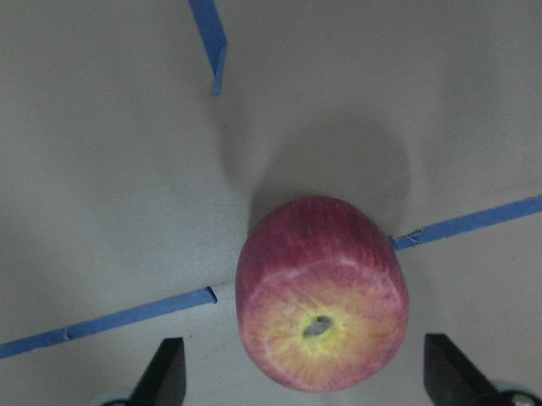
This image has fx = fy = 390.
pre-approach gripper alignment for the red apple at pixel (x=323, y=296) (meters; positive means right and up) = (0.006, 0.026)
